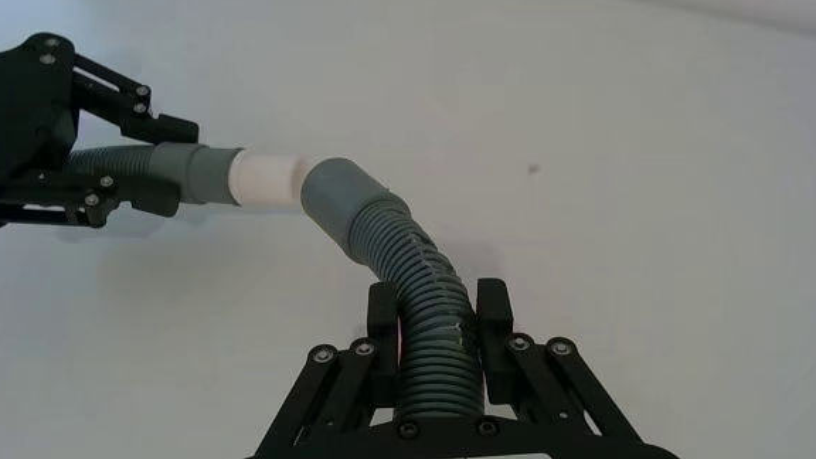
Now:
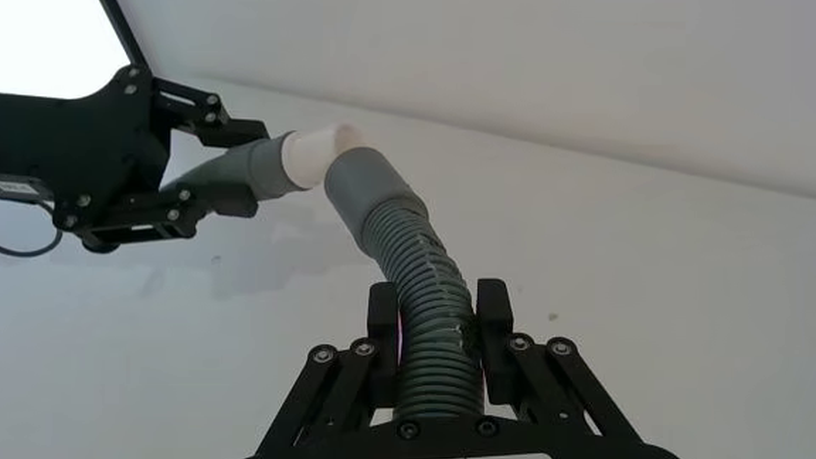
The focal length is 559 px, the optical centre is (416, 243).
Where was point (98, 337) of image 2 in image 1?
out of view
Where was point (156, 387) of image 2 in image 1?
hidden
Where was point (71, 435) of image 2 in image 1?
out of view
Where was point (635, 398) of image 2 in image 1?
[669, 218]
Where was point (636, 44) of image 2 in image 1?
out of view
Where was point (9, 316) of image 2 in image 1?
out of view
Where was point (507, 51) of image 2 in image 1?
out of view
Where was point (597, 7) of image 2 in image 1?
out of view
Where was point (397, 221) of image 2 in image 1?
moved
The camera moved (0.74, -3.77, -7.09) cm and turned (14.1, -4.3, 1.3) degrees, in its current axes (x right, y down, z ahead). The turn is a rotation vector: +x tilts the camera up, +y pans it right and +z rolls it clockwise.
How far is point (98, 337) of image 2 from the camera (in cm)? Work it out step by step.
Same point in image 1: out of view, so can't triangulate
Depth ~ 38.1 cm
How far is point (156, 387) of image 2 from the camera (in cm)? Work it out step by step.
Same point in image 1: hidden, so can't triangulate
Depth ~ 34.0 cm
